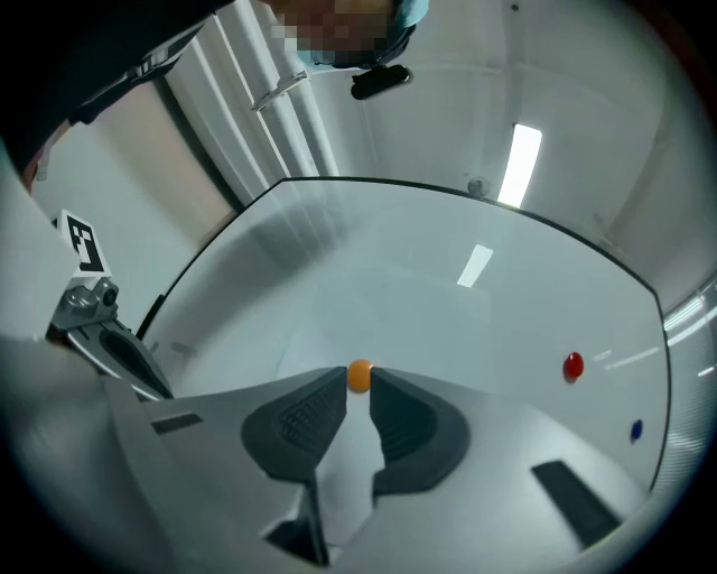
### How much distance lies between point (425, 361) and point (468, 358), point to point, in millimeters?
My estimate is 46 millimeters.

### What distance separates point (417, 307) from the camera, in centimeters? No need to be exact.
Estimated at 19 centimeters.

